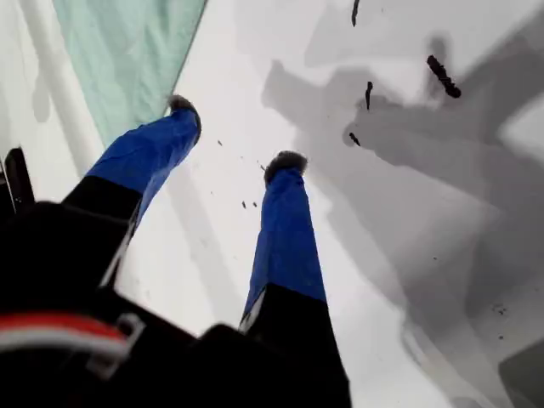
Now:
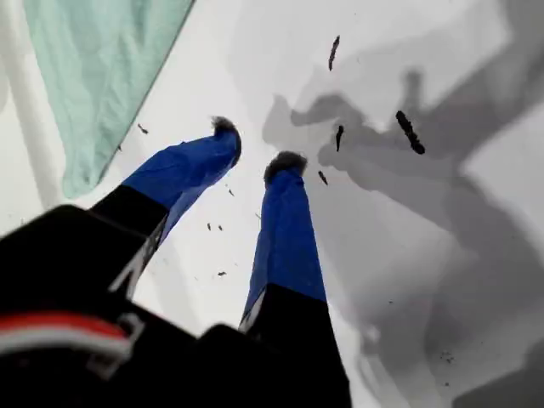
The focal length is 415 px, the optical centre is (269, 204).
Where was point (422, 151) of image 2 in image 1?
[458, 94]
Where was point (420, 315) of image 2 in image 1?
[464, 273]
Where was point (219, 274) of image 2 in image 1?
hidden
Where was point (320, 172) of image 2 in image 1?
[351, 133]
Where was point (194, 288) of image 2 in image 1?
[233, 267]
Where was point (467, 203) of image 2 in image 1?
[508, 148]
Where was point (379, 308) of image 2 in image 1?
[420, 269]
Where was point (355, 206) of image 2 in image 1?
[389, 166]
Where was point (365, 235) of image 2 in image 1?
[401, 194]
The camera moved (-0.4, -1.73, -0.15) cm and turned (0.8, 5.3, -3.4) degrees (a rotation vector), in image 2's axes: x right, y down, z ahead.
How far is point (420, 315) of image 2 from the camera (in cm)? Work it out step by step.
In image 1: (464, 273)
Lens distortion: small
Without the rotation = (464, 273) rotated by (-0.8, -5.3, 3.4) degrees = (415, 286)
Shift in y = 286 - 315 = -29 px
Pixels from centre = 286 - 204 = 82 px
Depth = (focal length × move down - pixels from centre × move ahead) / shift = (415 × (-1.73) - 82 × (-0.15)) / (-29) = (-717.95 - (-12.3)) / (-29) = -705.65 / (-29) = 24.3 cm
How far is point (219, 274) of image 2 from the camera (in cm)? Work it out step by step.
In image 1: hidden, so can't triangulate
Depth ≈ 37.2 cm
